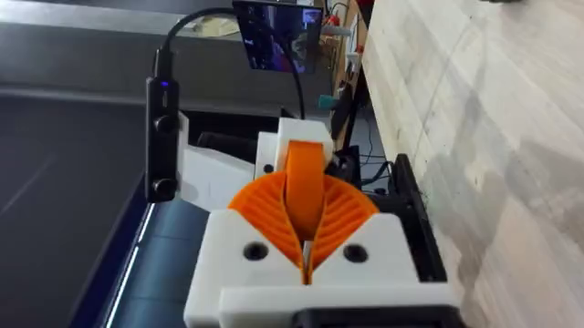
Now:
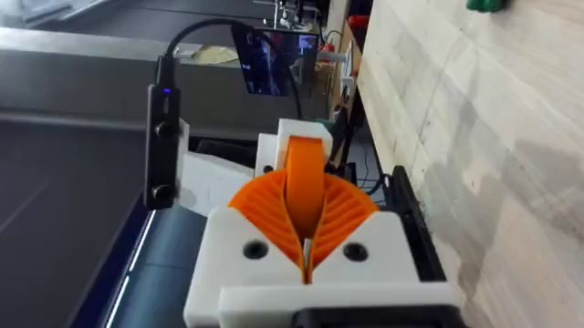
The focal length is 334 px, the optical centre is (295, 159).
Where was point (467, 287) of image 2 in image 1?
[466, 282]
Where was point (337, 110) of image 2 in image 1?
[341, 87]
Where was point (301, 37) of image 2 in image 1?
[305, 12]
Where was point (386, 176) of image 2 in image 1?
[389, 163]
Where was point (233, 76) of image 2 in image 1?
[235, 51]
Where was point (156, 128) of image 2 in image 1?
[155, 122]
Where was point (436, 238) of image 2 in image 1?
[437, 230]
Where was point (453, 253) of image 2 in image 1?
[454, 247]
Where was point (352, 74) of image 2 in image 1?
[357, 49]
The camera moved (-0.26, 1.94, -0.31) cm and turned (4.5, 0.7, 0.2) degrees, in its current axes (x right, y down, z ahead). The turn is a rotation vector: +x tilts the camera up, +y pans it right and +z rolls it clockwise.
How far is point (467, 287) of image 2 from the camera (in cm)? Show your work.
Match in image 1: (466, 282)
Lens distortion: small
Corrected for the turn = (466, 282) rotated by (-4.5, -0.7, -0.2) degrees = (467, 311)
Parallax in y = 311 - 287 = 24 px
Pixels from centre = 311 - 159 = 152 px
Depth = (focal length * move down - pixels from centre * move ahead) / parallax = (334 * 1.94 - 152 * (-0.31)) / 24 = (647.96 - (-47.12)) / 24 = 695.08 / 24 = 29.0 cm
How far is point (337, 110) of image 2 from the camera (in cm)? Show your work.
Match in image 1: (341, 87)
Lens distortion: small
Corrected for the turn = (341, 87) rotated by (-4.5, -0.7, -0.2) degrees = (336, 114)
Parallax in y = 114 - 110 = 4 px, too small to triangulate
Estimated depth ≈ 171.5 cm
